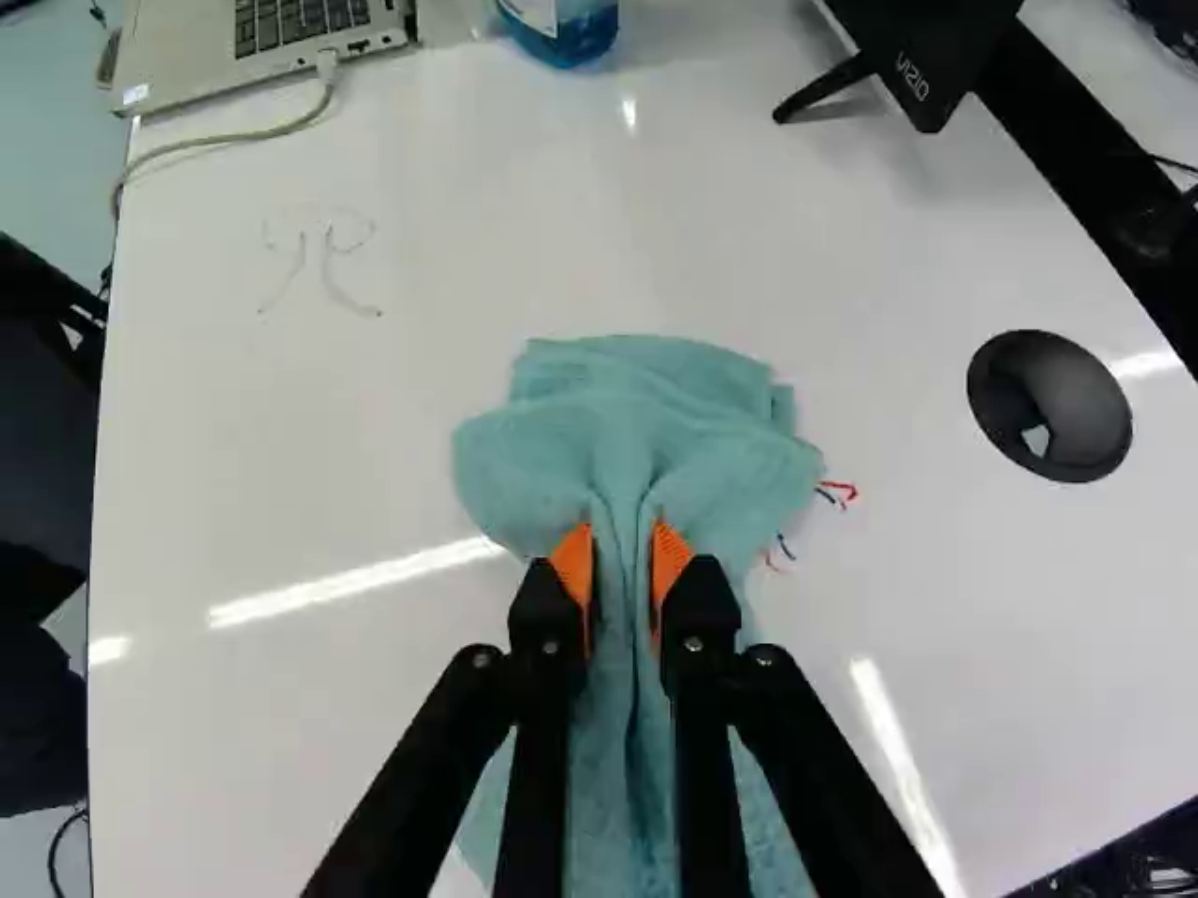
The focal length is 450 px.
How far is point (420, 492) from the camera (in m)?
0.226
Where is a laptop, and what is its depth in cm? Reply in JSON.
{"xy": [189, 51], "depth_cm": 31.9}
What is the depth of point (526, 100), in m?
0.313
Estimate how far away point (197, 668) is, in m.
0.201
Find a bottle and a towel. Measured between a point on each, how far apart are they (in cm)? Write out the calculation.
Bottle: pixel (564, 32), depth ≈ 29.8 cm
Towel: pixel (618, 434), depth ≈ 20.9 cm
Gap across the image ≈ 28.2 cm
Depth gap = 29.8 − 20.9 = 8.9 cm
Total distance = √(gap across the image² + depth gap²) = √(28.2² + 8.9²) = 29.6 cm
